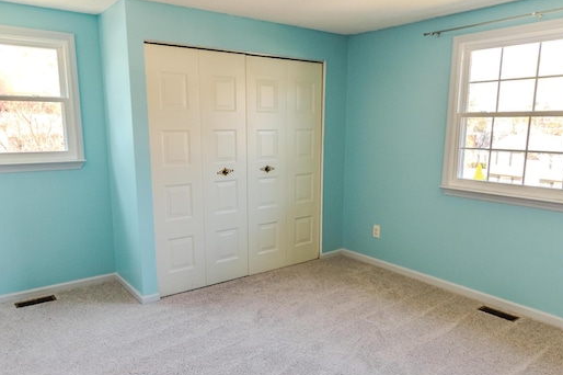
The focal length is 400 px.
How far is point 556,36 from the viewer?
272 cm

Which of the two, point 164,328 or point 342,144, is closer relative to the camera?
point 164,328

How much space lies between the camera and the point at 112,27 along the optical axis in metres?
3.04

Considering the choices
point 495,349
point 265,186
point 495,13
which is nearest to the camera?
point 495,349

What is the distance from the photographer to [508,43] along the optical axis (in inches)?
116

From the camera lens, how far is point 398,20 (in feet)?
11.3

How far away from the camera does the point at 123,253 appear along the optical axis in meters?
3.40

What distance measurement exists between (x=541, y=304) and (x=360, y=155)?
198cm

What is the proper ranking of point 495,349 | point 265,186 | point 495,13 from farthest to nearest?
point 265,186 → point 495,13 → point 495,349

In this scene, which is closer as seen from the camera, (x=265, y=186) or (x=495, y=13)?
(x=495, y=13)

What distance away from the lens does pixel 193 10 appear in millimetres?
3087

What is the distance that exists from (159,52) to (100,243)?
1703 mm

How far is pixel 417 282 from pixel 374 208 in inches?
32.2

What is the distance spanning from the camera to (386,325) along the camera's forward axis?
2799 millimetres

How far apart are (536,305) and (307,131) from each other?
2367 millimetres

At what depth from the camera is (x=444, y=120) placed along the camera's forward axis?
3.35 m

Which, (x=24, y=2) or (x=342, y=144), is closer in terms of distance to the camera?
(x=24, y=2)

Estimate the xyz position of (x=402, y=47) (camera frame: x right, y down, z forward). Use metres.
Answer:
(1.06, -1.22, 3.61)

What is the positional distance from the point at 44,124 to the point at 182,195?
3.93 feet

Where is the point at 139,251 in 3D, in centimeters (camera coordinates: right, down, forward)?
(-109, 50, 309)

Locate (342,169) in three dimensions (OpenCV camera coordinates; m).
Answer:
(0.64, -0.19, 4.24)

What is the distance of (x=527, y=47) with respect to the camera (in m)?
2.90

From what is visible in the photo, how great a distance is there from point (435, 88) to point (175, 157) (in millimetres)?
2197
